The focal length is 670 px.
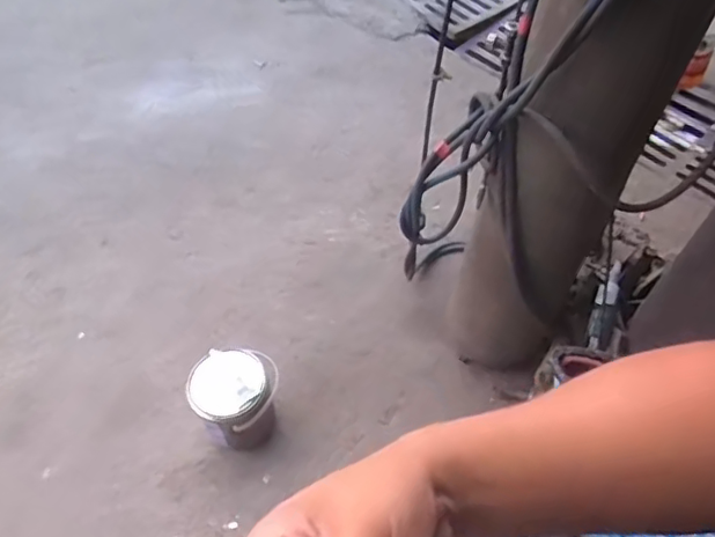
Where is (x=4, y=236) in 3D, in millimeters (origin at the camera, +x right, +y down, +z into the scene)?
(-991, -89, 1881)

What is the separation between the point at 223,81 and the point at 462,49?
34.26 inches

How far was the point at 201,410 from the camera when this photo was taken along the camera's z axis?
132.3 centimetres

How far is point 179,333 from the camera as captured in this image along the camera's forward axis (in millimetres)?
1665

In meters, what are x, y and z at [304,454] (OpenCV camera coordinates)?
(-0.114, 0.402, 1.452)

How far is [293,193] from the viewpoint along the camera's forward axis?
1884mm

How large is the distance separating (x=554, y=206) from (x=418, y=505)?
3.126 feet

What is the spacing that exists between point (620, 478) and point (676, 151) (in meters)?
2.039

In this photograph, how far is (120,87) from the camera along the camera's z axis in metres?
2.249

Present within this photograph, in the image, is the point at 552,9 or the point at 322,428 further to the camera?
the point at 322,428

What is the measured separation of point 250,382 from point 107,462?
0.392m

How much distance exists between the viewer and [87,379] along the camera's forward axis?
1572 mm

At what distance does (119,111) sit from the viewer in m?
2.149

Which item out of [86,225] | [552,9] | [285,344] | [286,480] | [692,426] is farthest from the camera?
[86,225]

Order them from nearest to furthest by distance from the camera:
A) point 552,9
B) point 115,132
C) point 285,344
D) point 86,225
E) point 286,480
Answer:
point 552,9 < point 286,480 < point 285,344 < point 86,225 < point 115,132

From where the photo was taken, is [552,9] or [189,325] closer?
[552,9]

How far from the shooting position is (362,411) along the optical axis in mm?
1549

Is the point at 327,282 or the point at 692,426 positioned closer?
the point at 692,426

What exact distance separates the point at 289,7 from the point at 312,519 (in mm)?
2412

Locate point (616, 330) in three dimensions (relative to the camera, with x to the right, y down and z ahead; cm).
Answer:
(56.1, 13.4, 145.7)

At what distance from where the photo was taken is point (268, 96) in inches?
83.51

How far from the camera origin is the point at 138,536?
1347 millimetres

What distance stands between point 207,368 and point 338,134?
39.30 inches
